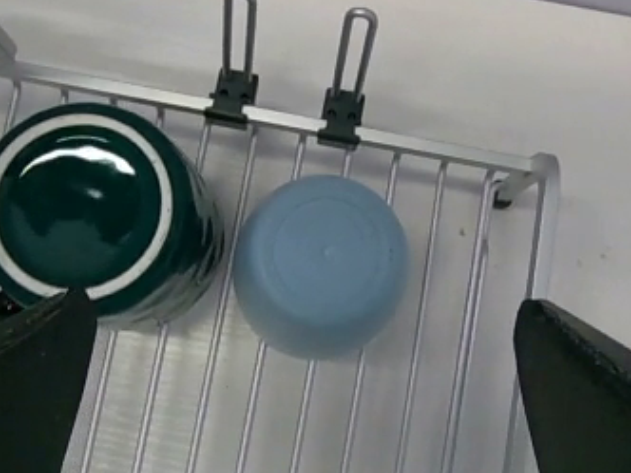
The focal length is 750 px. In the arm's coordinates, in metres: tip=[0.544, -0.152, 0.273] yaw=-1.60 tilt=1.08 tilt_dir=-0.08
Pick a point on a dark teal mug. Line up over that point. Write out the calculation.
Dark teal mug: at (88, 200)
Where the gripper would land: (281, 338)
Offset right in the picture ≈ -0.071 m
Offset up in the picture ≈ 0.049 m
Picture right, in the arm's axes = (cos(yaw), sin(yaw)) = (cos(-1.60), sin(-1.60)) = (-0.029, -1.000)
Picture up, in the arm's axes = (-sin(yaw), cos(yaw)) = (1.000, -0.029)
Move = offset right × picture right + offset up × picture up = -0.071 × (-0.029, -1.000) + 0.049 × (1.000, -0.029) = (0.051, 0.070) m
New position = tip + move = (0.544, -0.152) + (0.051, 0.070) = (0.595, -0.082) m
Distance to move = √(0.051² + 0.070²) = 0.087 m
Lined up before moving (within 0.02 m)? 0.087 ≥ 0.02, so no
